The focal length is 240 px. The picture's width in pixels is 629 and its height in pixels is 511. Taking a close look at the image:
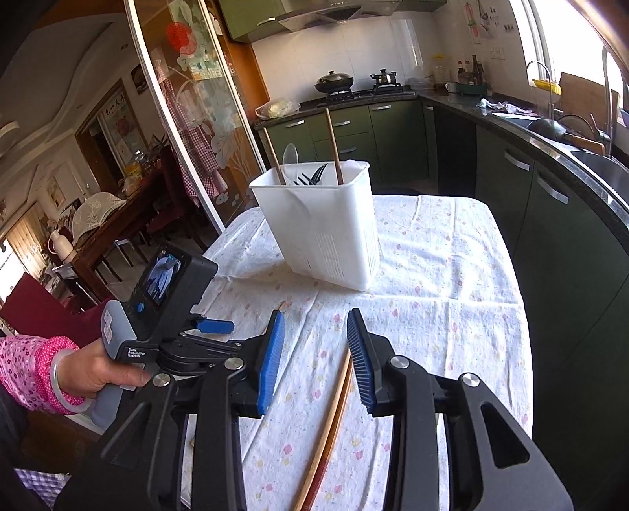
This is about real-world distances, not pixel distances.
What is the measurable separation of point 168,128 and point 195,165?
26.2cm

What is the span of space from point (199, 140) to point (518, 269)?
5.109ft

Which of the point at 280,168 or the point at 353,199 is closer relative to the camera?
the point at 353,199

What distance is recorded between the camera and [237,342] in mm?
242

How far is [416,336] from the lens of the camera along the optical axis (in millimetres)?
246

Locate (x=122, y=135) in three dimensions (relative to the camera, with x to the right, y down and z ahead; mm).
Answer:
(-2722, -1778, 2310)

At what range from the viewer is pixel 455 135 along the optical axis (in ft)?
3.080

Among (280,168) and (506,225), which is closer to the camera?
(280,168)

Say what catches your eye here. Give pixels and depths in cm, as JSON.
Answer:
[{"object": "pale spoon", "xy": [290, 155], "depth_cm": 30.2}, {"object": "white slotted holder", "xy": [319, 224], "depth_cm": 26.5}]

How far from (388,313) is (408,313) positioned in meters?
0.024

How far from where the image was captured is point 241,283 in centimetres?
39.6

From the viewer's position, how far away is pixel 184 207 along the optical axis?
1.675 meters

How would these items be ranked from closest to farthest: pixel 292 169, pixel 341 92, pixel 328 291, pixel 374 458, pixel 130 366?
1. pixel 130 366
2. pixel 374 458
3. pixel 292 169
4. pixel 328 291
5. pixel 341 92

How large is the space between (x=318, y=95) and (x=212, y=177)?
4.549ft

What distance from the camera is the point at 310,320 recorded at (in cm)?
30.3

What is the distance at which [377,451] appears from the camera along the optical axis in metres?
0.165

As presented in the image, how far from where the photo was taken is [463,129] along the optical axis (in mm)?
815

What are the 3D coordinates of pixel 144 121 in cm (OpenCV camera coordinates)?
(-212.8, -174.6, 213.6)
